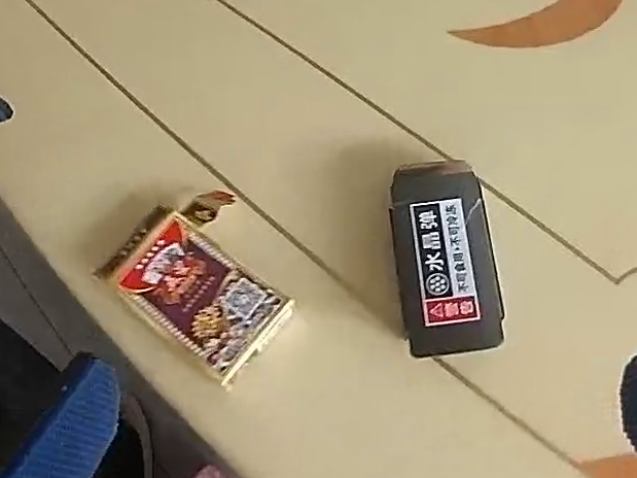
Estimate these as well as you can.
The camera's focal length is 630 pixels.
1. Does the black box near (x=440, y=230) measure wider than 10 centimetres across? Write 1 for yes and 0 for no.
0
